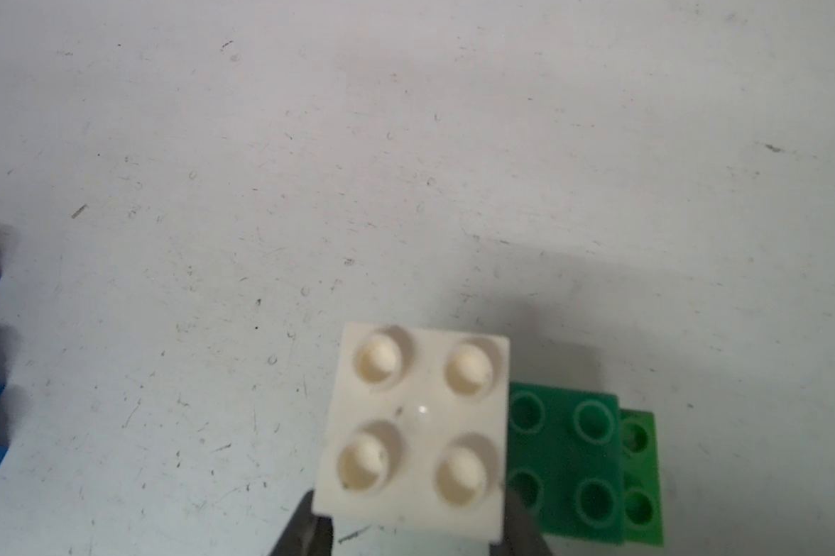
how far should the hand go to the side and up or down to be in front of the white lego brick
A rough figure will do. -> About 0.00m to the left and 0.02m up.
